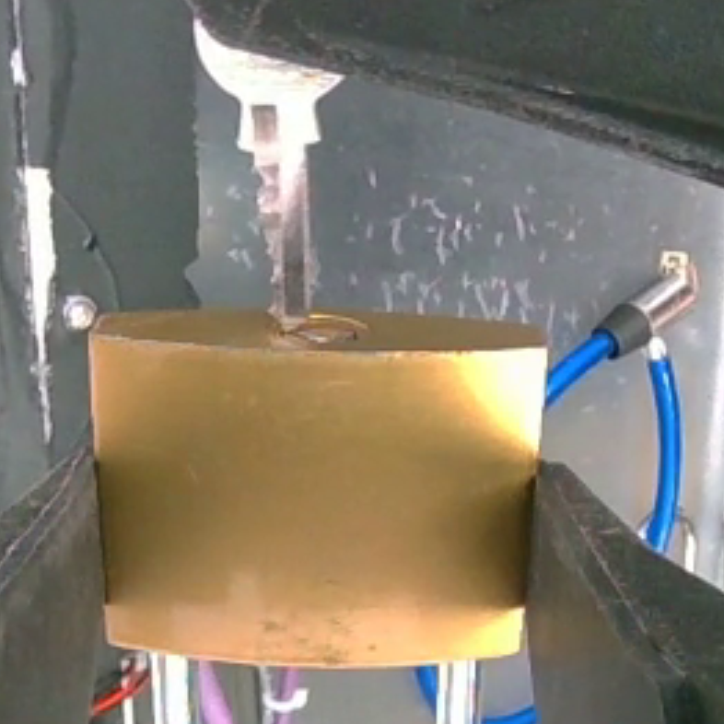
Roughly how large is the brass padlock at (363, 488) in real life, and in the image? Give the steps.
Real span ≈ 5.4 cm
Opposite edges: (100, 484), (531, 492)
Span in pixels = √((531 − 100)² + (492 − 484)²) = 431 px
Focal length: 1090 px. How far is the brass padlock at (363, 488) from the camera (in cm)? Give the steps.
Distance from the camera = focal length × real span ÷ span in pixels = 1090 × 5.4 ÷ 431 = 13.7 cm
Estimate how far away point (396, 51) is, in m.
0.115
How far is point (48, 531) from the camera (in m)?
0.113
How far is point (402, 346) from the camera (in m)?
0.132
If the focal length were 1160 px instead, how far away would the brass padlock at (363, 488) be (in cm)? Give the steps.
Distance from the camera = focal length × real span ÷ span in pixels = 1160 × 5.4 ÷ 431 = 14.5 cm
